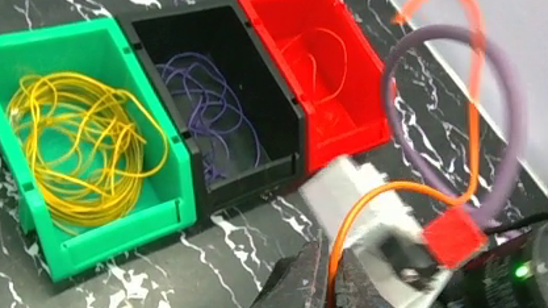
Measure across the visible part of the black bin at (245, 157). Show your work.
Real size ~ 18.3 cm
Opposite edges: (185, 7), (263, 192)
Size in pixels = sqrt((263 - 185)**2 + (192 - 7)**2) = 201 px
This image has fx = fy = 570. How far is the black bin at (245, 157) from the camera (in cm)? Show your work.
Distance = focal length * real size / size in pixels = 570 * 18.3 / 201 = 51.9 cm
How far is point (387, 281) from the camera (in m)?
0.217
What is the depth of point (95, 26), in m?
0.462
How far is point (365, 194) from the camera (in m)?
0.208
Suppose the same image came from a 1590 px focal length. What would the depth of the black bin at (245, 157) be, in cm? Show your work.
Distance = focal length * real size / size in pixels = 1590 * 18.3 / 201 = 144.8 cm
